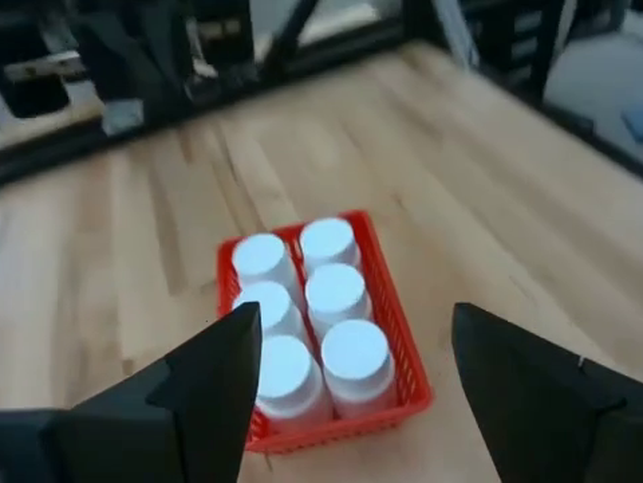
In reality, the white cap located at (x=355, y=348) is 3 cm wide.
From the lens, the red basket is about 24 cm away.
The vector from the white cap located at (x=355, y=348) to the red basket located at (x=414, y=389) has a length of 4 cm.
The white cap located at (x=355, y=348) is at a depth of 23 cm.
